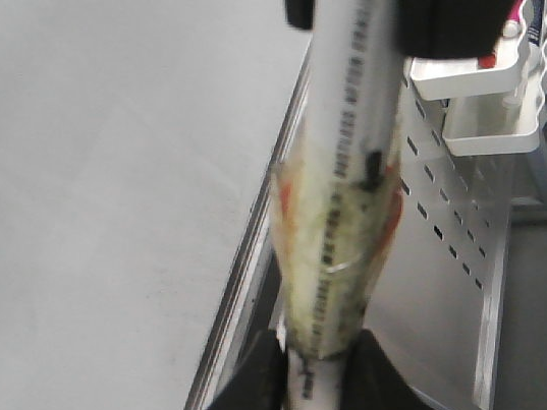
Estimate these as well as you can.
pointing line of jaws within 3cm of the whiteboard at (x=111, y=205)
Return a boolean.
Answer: false
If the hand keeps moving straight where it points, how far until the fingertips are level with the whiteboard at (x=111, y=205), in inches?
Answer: approx. 2.8in
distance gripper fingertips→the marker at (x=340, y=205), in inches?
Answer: approx. 2.1in
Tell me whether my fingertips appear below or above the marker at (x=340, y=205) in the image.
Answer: below
